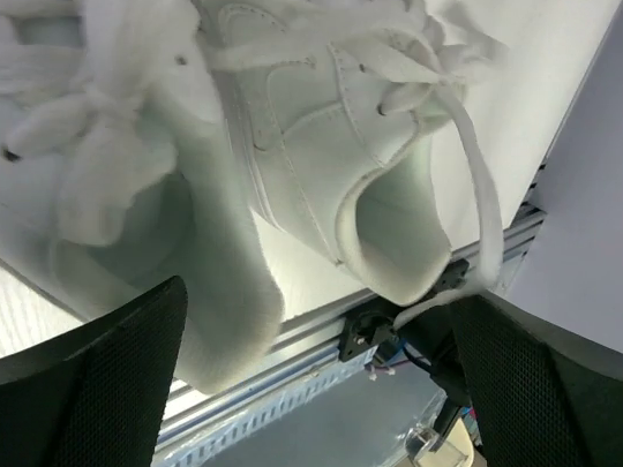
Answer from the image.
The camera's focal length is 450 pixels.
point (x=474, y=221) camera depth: 51 cm
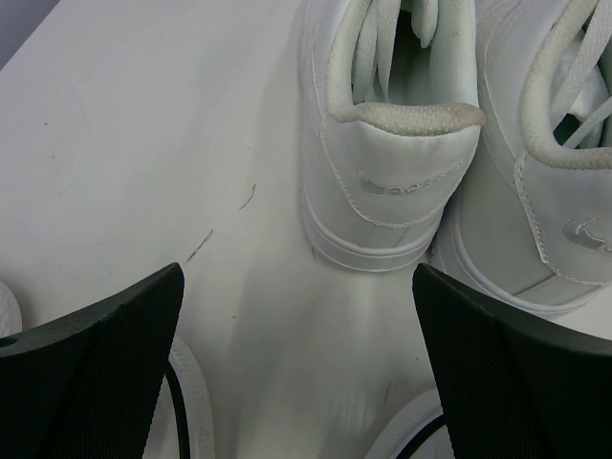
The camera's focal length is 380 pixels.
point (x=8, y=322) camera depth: 18 cm
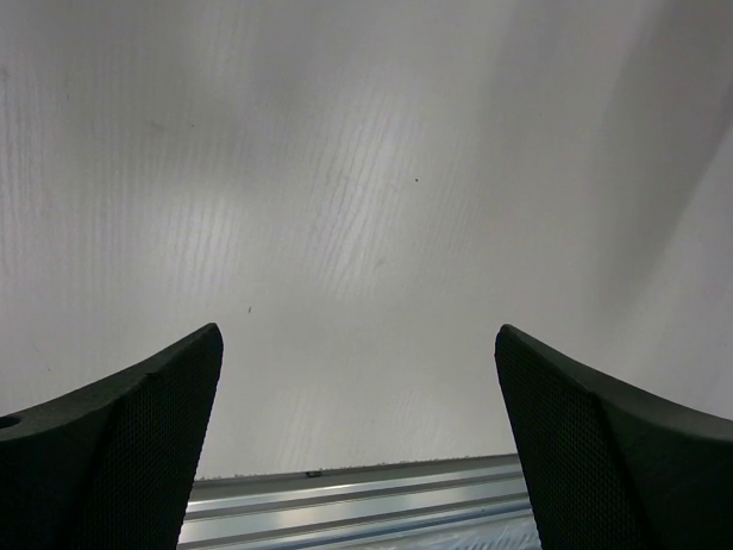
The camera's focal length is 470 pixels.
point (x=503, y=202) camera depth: 29 cm
